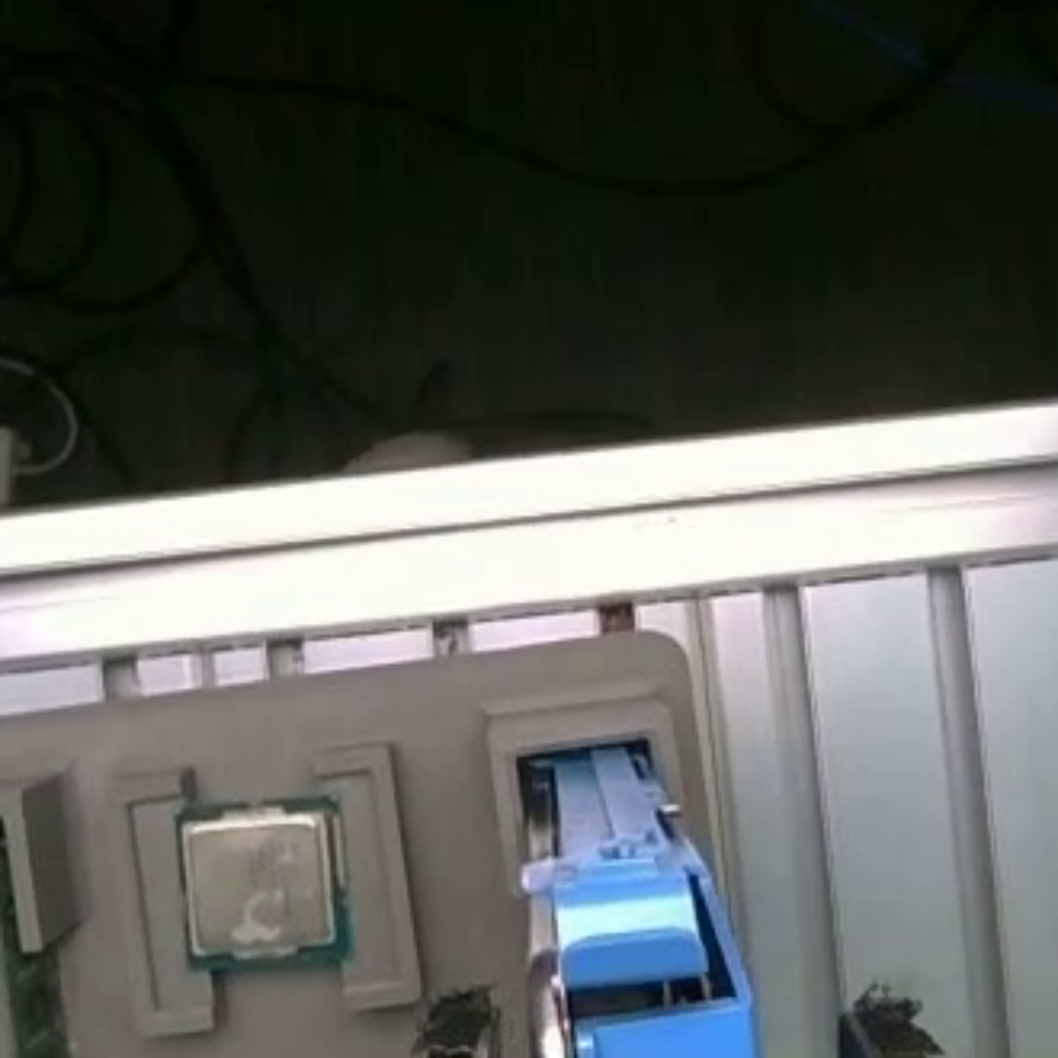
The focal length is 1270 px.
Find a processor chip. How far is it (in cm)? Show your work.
Location: (258, 864)
Endpoints: (257, 804), (268, 964)
Size in the image = sqrt((268 - 257)**2 + (964 - 804)**2) = 160 px
True size ~ 3.6 cm
Distance = focal length * true size / size in the image = 1270 * 3.6 / 160 = 28.6 cm
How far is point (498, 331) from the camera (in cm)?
110.9
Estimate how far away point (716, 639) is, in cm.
30.2
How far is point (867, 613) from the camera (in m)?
0.30
